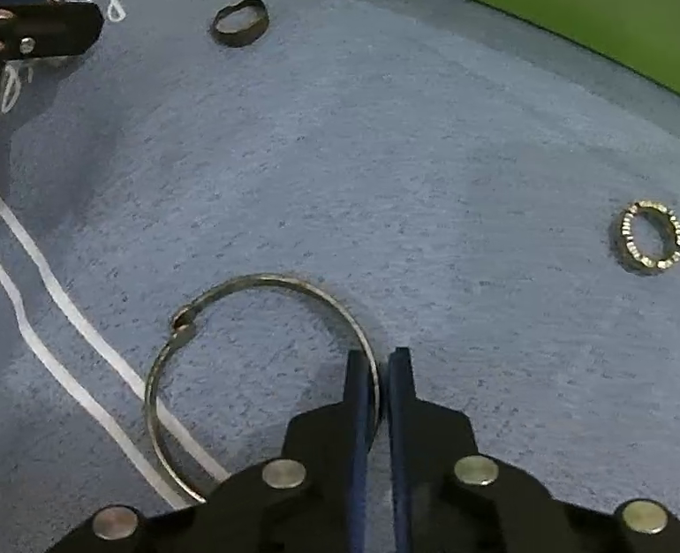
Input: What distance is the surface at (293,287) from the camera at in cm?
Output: 14.0
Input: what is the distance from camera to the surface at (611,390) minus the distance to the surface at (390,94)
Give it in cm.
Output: -3.1
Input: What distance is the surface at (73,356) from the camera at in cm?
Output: 13.5
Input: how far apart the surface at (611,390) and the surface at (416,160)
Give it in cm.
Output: 8.5
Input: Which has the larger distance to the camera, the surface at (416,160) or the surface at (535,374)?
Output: surface at (416,160)
